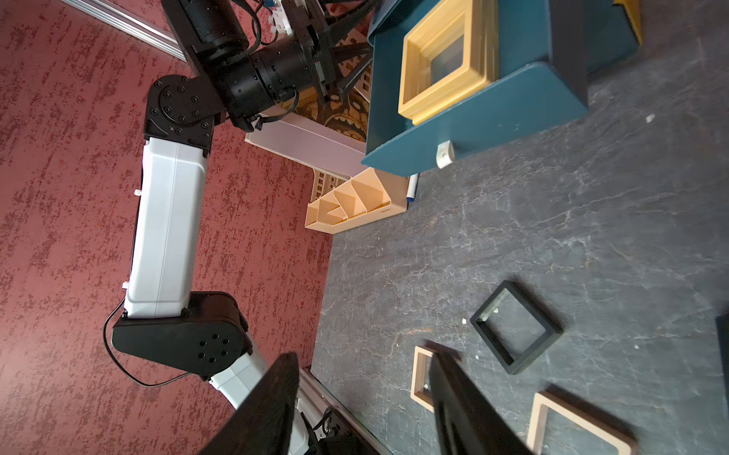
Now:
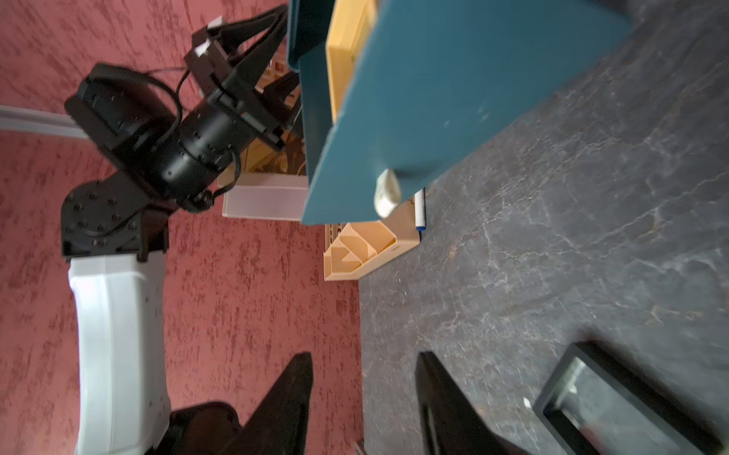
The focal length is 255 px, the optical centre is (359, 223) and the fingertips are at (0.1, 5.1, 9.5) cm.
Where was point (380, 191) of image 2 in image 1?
[441, 152]
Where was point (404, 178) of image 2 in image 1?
[456, 149]
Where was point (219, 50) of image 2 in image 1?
[318, 5]
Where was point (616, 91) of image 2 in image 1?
[568, 139]
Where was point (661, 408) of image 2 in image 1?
[540, 315]
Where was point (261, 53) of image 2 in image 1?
[349, 21]
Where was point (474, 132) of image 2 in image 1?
[508, 134]
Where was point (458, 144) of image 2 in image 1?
[498, 138]
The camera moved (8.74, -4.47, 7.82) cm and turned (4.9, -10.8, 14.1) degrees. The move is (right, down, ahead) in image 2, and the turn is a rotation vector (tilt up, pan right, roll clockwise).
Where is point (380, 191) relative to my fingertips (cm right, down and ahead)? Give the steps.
Match in image 1: (441, 152)
Lens distortion: small
With the camera's turn undone = (441, 152) rotated by (-4.9, 10.8, -14.1) degrees = (476, 146)
Parallax in x = 476 - 380 = 96 px
Pixels from centre = 476 - 359 = 117 px
Depth = (focal length * move right - pixels from centre * move ahead) / parallax = (255 * 8.74 - 117 * 7.82) / 96 = (2228.7 - 914.94) / 96 = 1313.76 / 96 = 13.7 cm
Right of the camera = (x - centre x) * depth / focal length = (380 - 359) * 13.7 / 255 = 1.1 cm
Down from the camera = (y - centre y) * depth / focal length = (191 - 223) * 13.7 / 255 = -1.7 cm
Offset = (right, down, depth) - fingertips = (1.1, -1.7, 13.7) - (0.1, 5.1, 9.5) = (1.0, -6.8, 4.2) cm
Would the fingertips close on that exact spot? no
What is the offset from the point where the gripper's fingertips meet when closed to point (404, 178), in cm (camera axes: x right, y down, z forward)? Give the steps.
Match in image 1: (456, 149)
Lens distortion: small
With the camera's turn undone = (456, 149) rotated by (-4.9, 10.8, -14.1) degrees = (491, 138)
Parallax in x = 491 - 404 = 87 px
Pixels from centre = 491 - 359 = 132 px
Depth = (focal length * move right - pixels from centre * move ahead) / parallax = (255 * 8.74 - 132 * 7.82) / 87 = (2228.7 - 1032.24) / 87 = 1196.46 / 87 = 13.8 cm
Right of the camera = (x - centre x) * depth / focal length = (404 - 359) * 13.8 / 255 = 2.4 cm
Down from the camera = (y - centre y) * depth / focal length = (178 - 223) * 13.8 / 255 = -2.4 cm
Offset = (right, down, depth) - fingertips = (2.4, -2.4, 13.8) - (0.1, 5.1, 9.5) = (2.3, -7.5, 4.3) cm
Would the fingertips close on that exact spot? no
